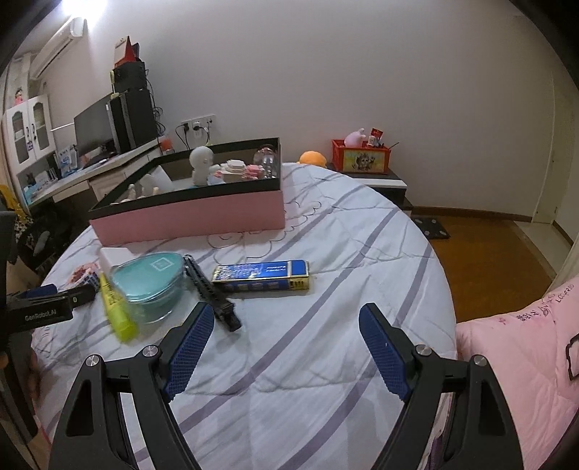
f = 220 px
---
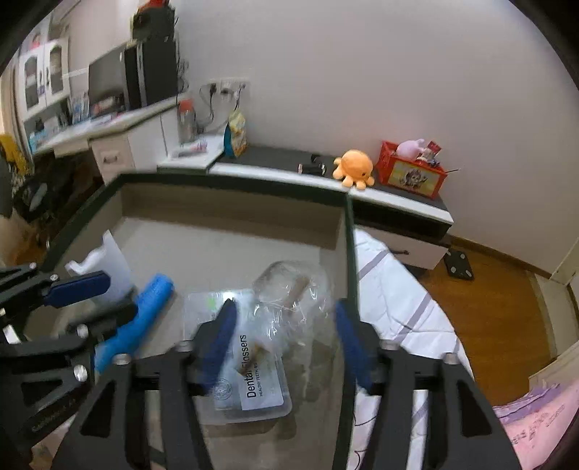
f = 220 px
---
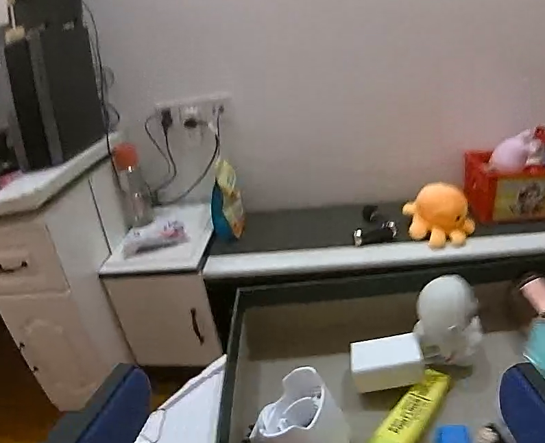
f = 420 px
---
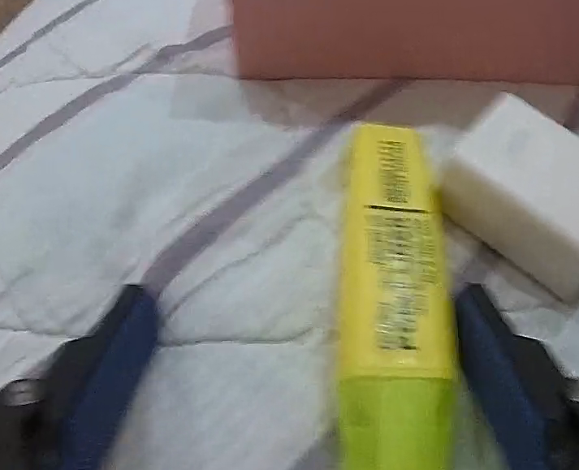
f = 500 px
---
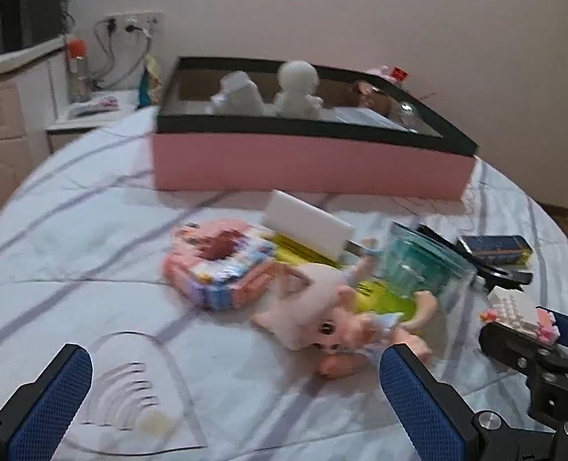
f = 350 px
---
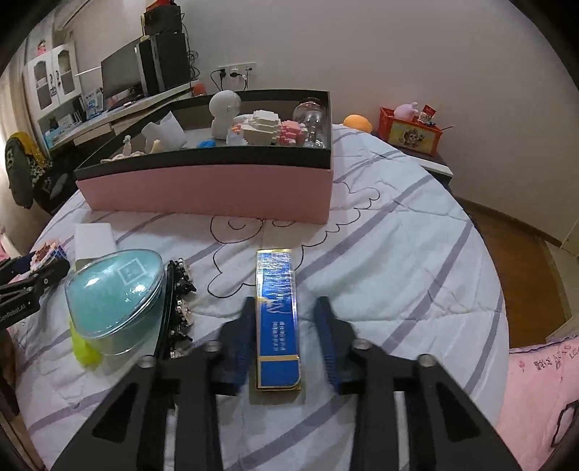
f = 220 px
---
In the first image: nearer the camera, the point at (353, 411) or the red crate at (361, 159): The point at (353, 411).
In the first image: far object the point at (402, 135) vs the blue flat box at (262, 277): The point at (402, 135).
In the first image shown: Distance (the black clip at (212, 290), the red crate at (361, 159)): 122.7 cm.
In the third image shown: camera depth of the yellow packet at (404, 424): 23.8 cm.
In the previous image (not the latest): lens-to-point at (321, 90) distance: 44.6 cm.
